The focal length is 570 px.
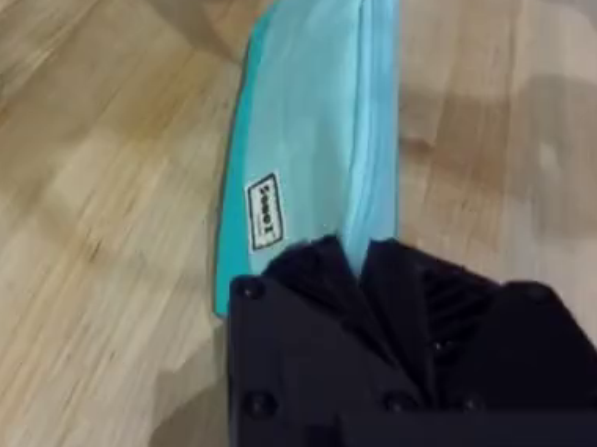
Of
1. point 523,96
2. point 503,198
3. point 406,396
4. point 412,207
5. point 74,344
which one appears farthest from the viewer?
point 523,96

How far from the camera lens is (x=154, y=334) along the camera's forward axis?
24.3cm

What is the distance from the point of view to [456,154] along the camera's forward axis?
14.34 inches

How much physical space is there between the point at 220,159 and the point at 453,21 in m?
0.24

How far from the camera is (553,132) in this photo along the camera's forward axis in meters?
0.40

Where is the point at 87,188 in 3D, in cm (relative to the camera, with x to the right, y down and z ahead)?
(-10.4, -1.7, 27.0)

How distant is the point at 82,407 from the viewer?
0.716ft

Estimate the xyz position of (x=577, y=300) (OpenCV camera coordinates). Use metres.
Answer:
(0.147, 0.041, 0.330)

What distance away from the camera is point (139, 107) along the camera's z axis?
1.008 ft

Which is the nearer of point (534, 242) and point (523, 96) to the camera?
point (534, 242)

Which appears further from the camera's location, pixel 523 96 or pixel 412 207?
pixel 523 96

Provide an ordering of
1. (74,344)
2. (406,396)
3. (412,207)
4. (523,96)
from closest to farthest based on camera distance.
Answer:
1. (406,396)
2. (74,344)
3. (412,207)
4. (523,96)

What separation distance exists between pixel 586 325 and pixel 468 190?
0.09 meters

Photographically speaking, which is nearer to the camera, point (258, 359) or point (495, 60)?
point (258, 359)

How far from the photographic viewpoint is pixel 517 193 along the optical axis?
1.185 ft

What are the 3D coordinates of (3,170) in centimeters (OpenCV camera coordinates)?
(-14.3, -2.6, 26.1)

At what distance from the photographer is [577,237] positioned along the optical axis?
0.36m

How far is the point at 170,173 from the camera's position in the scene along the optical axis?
0.29 metres

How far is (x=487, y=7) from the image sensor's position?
0.47 meters

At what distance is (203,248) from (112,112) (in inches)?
3.74

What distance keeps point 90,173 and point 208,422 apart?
0.437 ft

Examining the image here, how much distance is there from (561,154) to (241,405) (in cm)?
33.1
